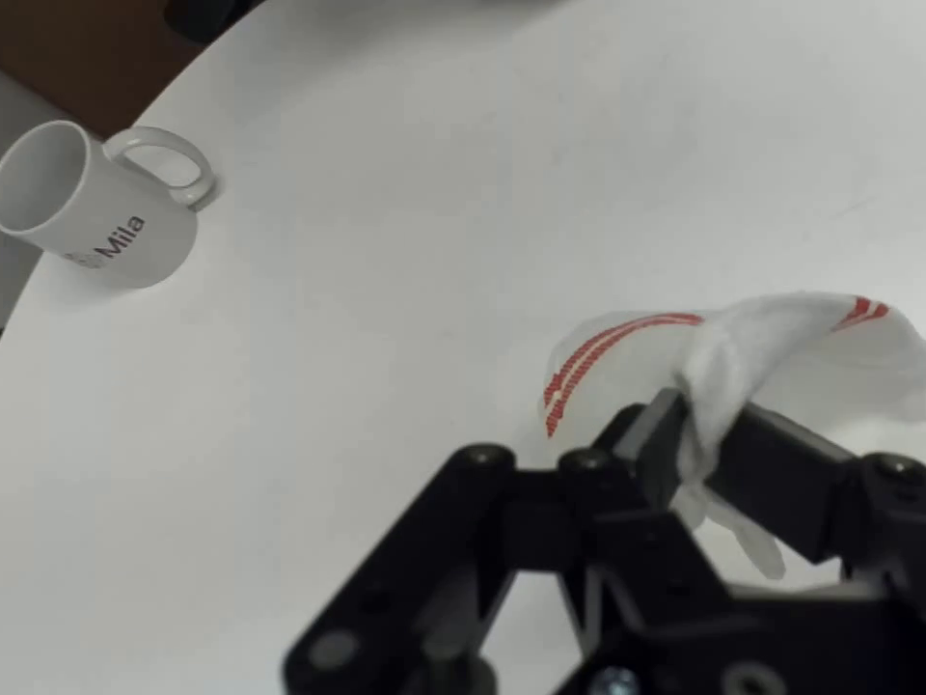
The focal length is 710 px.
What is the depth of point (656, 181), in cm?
44.8
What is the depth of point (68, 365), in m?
0.546
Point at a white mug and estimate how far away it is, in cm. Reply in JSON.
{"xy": [124, 217], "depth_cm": 48.0}
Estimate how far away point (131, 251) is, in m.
0.498
